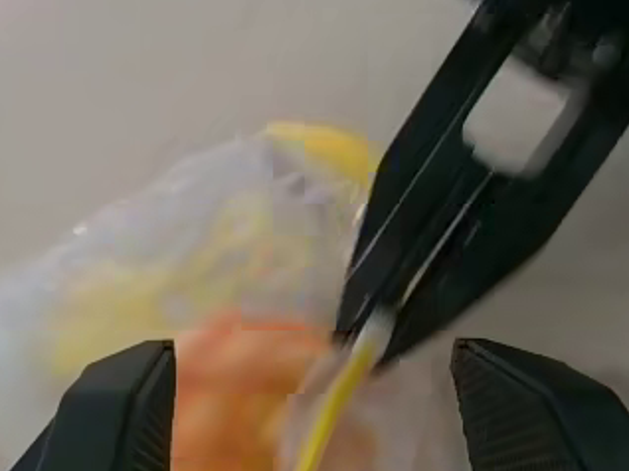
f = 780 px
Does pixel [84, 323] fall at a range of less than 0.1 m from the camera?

No.

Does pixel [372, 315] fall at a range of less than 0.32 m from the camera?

Yes.

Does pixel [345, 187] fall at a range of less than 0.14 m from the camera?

No.

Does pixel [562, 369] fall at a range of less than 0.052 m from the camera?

No.

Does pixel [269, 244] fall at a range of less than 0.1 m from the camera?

No.

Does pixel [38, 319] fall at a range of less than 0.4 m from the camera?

Yes.

